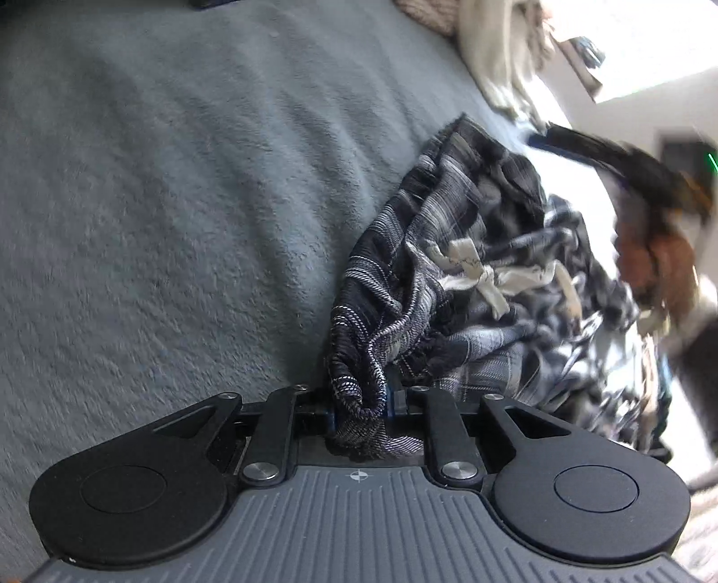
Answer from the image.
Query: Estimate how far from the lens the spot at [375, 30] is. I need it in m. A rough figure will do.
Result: I'd say 0.24 m.
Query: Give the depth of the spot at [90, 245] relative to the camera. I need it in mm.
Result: Maybe 95 mm.
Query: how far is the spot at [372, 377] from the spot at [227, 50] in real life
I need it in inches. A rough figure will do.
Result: About 7 in.
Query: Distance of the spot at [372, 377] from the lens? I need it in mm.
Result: Estimated at 116 mm.
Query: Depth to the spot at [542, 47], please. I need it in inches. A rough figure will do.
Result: I'd say 18 in.
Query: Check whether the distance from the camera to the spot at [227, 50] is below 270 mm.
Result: Yes.
